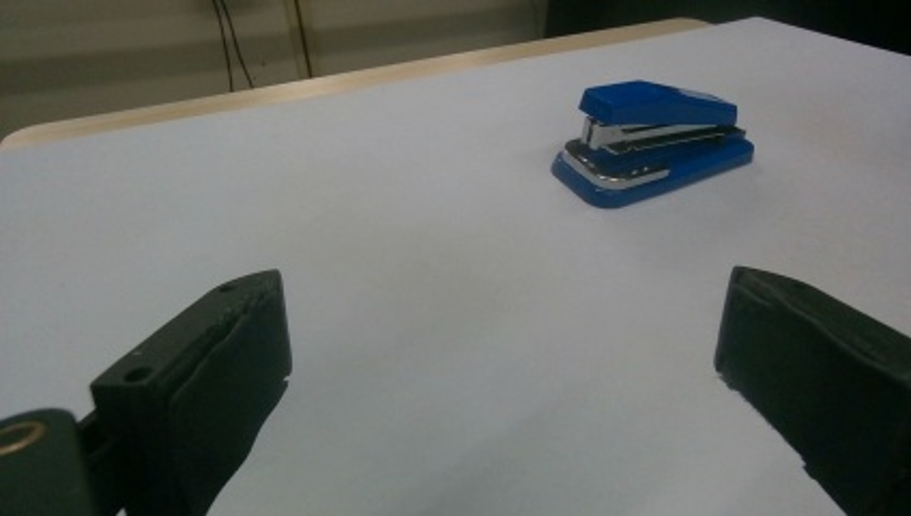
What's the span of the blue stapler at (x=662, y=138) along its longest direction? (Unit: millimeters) About 120 millimeters.
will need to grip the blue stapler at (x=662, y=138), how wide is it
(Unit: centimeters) About 6.6 centimeters.
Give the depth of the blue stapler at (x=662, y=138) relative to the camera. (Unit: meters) About 0.279 meters.
